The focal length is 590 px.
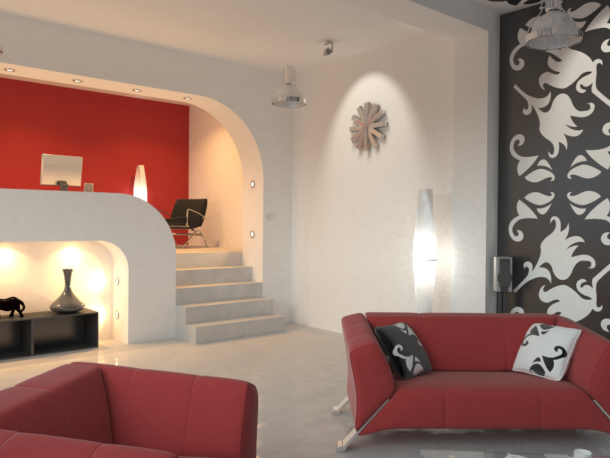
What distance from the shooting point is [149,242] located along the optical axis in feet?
23.0

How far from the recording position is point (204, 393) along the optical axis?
2729 millimetres

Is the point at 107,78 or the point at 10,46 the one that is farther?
the point at 107,78

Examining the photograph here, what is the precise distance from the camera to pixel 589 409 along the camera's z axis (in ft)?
11.9

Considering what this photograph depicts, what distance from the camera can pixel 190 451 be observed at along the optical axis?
2.66 meters

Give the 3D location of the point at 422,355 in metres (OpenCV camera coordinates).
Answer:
(0.82, 0.88, 4.08)

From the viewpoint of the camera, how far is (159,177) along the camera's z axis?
10.3m

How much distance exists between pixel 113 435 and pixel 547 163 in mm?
4428

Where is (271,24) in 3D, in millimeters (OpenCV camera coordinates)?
(-355, -2148, 6187)

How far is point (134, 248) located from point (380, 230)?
9.51ft

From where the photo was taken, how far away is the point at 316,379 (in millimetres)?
5339

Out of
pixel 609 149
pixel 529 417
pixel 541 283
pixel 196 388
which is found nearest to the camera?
pixel 196 388

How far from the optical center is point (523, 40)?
5621 millimetres

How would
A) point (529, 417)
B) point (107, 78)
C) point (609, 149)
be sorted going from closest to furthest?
point (529, 417)
point (609, 149)
point (107, 78)

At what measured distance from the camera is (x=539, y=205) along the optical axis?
5.50 meters

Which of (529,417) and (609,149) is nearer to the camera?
(529,417)

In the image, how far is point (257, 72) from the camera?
7959mm

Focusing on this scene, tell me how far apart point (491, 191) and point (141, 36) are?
4.19 meters

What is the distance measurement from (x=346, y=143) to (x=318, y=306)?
7.22 ft

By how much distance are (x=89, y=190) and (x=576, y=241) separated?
547 cm

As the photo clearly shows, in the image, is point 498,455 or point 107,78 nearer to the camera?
point 498,455

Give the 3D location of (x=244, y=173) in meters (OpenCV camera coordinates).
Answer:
(-0.86, -0.79, 8.39)

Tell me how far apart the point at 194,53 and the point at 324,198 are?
96.9 inches
